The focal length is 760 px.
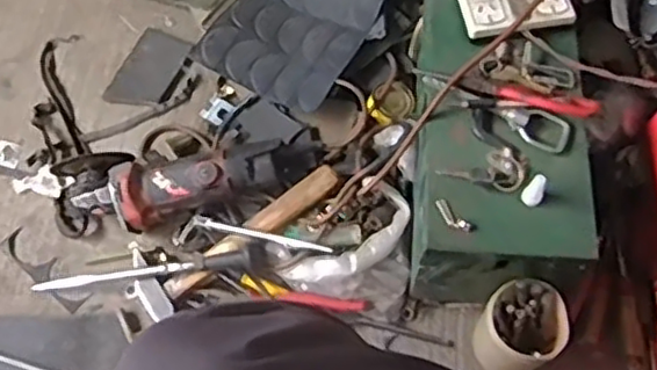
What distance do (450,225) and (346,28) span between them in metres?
0.311

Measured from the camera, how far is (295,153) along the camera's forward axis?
2.747 feet

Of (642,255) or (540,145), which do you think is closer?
(540,145)

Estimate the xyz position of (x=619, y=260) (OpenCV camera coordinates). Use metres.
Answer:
(0.315, 0.082, 0.819)

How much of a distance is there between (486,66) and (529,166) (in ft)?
0.385

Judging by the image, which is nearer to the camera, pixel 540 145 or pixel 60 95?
pixel 540 145

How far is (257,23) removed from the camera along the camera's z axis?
0.929 metres

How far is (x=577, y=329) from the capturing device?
2.624 feet

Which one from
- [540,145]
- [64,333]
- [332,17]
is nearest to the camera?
[540,145]

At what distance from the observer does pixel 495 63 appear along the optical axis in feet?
2.532

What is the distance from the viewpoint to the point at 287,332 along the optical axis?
383mm

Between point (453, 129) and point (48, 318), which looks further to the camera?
point (48, 318)

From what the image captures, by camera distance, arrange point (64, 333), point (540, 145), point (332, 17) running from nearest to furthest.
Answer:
point (540, 145) → point (64, 333) → point (332, 17)

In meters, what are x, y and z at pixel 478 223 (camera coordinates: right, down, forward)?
(0.139, 0.035, 0.698)

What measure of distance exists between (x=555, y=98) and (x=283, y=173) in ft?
0.966

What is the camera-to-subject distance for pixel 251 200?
0.860 m

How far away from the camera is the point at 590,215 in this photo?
0.698m

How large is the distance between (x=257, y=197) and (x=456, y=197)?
0.822 feet

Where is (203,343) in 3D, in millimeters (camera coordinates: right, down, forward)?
(-59, 76, 362)

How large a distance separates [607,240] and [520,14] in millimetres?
267

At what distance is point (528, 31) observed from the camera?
2.566 feet

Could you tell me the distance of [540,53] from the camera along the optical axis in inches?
30.38

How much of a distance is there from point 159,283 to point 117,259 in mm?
60
